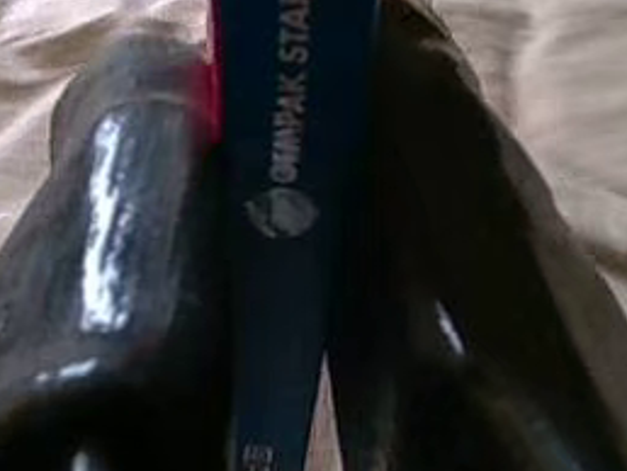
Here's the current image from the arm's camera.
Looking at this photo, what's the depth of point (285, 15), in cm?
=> approximately 6.2 centimetres
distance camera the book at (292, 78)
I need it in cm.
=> approximately 6.4 centimetres
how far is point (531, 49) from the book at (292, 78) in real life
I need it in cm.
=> approximately 37.1 centimetres
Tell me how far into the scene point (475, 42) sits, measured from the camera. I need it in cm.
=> approximately 42.1 centimetres
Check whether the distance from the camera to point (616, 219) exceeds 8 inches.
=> yes
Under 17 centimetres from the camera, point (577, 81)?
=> no
